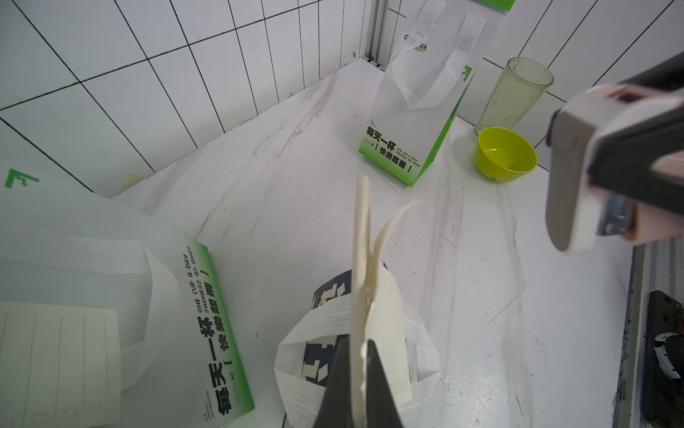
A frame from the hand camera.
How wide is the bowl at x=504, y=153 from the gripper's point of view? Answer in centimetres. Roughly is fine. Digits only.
12
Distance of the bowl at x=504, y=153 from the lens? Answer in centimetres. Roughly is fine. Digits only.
49
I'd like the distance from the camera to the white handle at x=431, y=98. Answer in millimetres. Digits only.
340
